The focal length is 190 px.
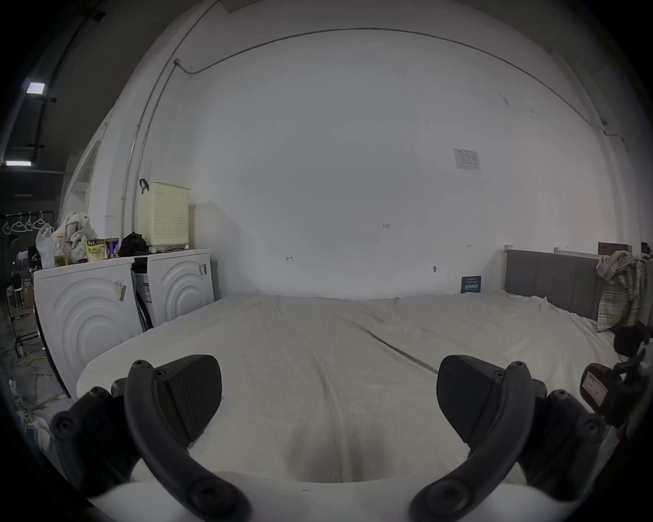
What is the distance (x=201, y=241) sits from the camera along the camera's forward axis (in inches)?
55.39

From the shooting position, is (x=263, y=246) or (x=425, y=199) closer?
(x=425, y=199)

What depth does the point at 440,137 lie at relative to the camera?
1069 mm

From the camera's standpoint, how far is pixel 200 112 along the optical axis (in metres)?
1.304

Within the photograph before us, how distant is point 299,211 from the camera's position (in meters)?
1.266

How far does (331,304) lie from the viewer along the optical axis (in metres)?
1.060

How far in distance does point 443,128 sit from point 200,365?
171.2 cm

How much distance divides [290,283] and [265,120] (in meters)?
1.309

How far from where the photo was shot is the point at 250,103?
123.2 cm

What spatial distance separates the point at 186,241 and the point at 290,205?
88.1cm

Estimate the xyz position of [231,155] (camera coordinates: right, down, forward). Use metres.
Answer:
(-0.772, -0.865, 1.300)

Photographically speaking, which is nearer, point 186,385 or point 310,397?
point 186,385

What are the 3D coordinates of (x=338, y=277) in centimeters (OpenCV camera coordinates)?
(7.6, 10.6, 126.7)

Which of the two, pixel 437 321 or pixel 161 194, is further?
pixel 161 194

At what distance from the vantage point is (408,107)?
1.074 m

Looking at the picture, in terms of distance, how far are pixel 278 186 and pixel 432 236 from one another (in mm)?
1105

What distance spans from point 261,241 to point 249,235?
0.360ft

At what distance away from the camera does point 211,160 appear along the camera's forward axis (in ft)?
4.367

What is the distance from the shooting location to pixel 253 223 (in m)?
1.323

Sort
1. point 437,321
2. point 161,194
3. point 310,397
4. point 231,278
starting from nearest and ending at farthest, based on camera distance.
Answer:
point 310,397 < point 437,321 < point 161,194 < point 231,278

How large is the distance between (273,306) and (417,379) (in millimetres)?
817

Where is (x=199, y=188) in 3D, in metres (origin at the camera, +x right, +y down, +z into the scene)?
(-1.109, -0.633, 1.372)

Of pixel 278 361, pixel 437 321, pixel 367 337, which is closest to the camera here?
pixel 278 361
